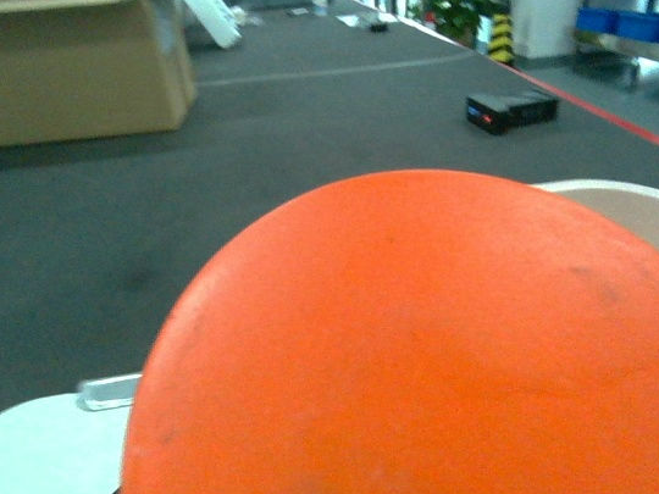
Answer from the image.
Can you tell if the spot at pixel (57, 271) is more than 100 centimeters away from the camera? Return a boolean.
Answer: False
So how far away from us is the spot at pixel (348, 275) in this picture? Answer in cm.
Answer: About 7.2 centimeters.
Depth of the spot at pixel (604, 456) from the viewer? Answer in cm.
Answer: About 5.5 centimeters.
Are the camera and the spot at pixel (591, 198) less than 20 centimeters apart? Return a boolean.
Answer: False
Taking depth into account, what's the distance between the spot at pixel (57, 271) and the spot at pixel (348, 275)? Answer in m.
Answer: About 0.582 meters.
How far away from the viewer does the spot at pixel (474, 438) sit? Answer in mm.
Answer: About 57 millimeters.
